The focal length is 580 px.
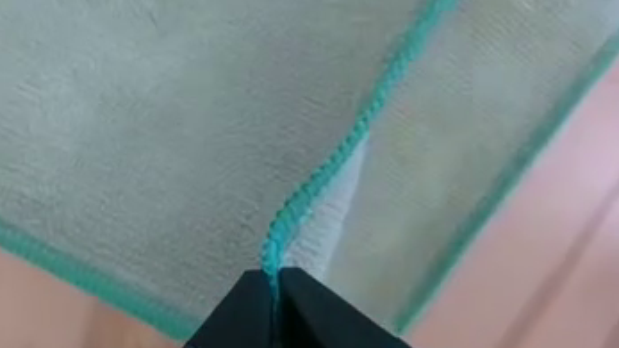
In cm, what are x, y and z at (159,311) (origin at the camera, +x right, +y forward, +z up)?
(-5.3, 19.8, -4.9)

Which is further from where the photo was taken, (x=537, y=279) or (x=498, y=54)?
(x=537, y=279)

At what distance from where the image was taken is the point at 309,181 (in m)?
0.199

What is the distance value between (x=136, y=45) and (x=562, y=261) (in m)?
0.179

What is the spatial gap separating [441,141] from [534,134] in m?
0.035

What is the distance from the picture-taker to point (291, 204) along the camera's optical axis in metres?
0.200

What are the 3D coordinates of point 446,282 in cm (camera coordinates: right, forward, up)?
(5.1, 22.7, -4.1)

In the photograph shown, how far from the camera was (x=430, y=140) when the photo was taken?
20.7 cm

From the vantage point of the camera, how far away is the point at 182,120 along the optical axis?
0.595 ft

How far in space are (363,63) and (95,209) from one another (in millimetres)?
99

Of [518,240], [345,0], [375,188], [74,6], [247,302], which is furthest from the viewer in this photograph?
[518,240]

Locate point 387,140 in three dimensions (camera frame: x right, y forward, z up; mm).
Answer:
(25, 203, 11)

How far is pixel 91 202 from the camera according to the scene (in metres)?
0.180

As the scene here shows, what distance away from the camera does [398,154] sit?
206 millimetres

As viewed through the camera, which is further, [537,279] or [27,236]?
[537,279]

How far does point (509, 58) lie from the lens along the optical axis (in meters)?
0.206

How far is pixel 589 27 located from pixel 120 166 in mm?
163

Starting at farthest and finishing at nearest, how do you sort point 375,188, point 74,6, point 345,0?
point 375,188
point 345,0
point 74,6

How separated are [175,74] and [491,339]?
0.532ft

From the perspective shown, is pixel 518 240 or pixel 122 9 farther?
pixel 518 240

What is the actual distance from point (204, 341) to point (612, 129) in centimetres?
19.8

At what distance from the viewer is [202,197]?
0.624 feet

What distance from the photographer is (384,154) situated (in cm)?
20.4
